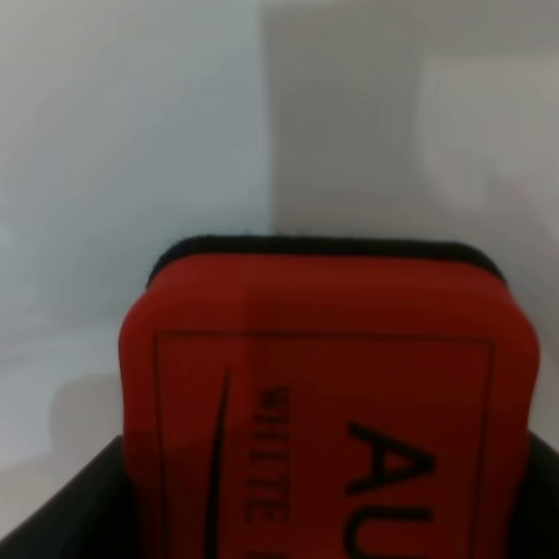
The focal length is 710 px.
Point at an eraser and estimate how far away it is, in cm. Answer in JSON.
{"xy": [331, 395], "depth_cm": 9.2}
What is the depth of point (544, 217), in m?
0.102
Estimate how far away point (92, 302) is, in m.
0.108
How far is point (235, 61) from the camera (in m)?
0.095
